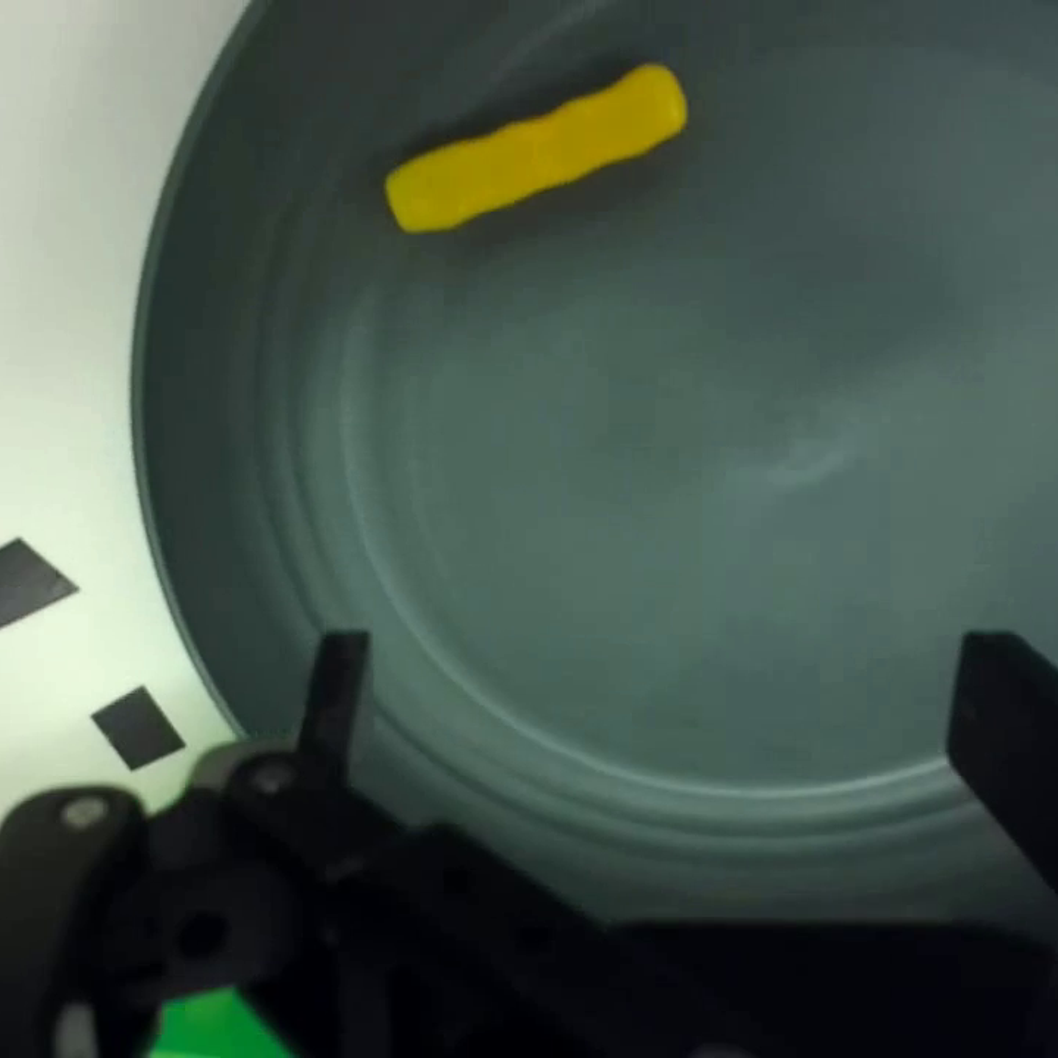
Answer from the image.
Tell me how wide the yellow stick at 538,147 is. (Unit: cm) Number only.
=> 1.2
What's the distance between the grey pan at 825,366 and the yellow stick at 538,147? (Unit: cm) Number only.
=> 7.3
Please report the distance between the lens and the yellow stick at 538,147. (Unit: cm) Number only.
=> 18.9
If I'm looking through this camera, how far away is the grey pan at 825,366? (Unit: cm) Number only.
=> 21.5
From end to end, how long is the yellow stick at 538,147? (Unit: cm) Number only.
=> 5.4
